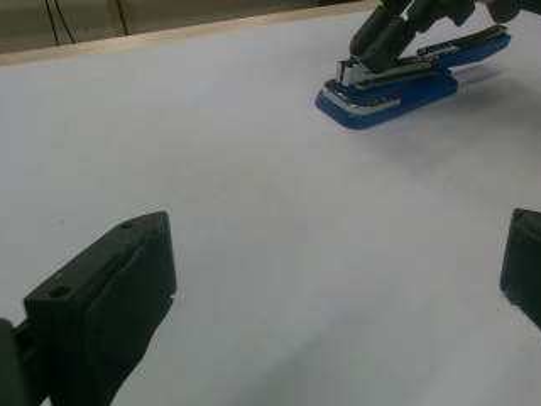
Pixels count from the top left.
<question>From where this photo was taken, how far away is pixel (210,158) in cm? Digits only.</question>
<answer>24.9</answer>
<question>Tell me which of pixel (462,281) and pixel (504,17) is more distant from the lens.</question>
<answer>pixel (504,17)</answer>
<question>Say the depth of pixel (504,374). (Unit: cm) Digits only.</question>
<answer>14.3</answer>
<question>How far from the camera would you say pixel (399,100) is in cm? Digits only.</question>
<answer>28.5</answer>
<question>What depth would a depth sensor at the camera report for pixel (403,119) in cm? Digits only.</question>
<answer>28.9</answer>
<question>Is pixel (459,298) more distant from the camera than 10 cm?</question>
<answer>yes</answer>
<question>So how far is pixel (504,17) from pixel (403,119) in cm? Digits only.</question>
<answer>11.9</answer>
